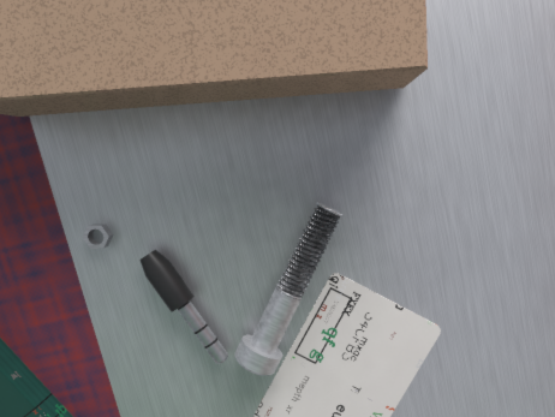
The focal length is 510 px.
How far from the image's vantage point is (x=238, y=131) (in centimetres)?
21.4

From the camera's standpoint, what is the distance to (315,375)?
0.722 ft

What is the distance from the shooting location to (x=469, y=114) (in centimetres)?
20.6

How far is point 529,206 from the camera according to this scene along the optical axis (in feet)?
0.682

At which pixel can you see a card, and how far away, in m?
[341,379], 0.219 m

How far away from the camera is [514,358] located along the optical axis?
0.702 feet

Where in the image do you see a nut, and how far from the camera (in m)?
(90, 237), 0.220 m

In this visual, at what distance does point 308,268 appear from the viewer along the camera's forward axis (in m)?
0.202

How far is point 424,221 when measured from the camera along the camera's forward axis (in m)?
0.212

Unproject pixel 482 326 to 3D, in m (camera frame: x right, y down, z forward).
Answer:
(0.089, 0.051, 0.214)

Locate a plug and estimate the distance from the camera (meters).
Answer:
(180,299), 0.210 meters

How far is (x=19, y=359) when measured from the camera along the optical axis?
230 mm

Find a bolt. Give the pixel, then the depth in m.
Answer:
[287, 295], 0.203 m
